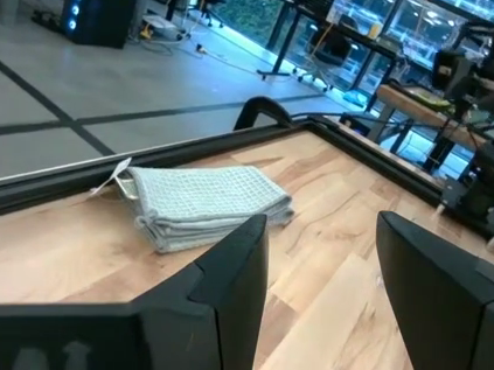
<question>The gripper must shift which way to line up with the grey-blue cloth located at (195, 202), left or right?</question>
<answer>I'm going with left.</answer>
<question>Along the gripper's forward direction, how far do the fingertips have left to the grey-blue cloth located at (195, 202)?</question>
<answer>Estimated 10.0 in.</answer>
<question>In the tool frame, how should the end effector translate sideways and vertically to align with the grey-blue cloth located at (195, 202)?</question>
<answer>It's 4.1 in left and 4.5 in down.</answer>
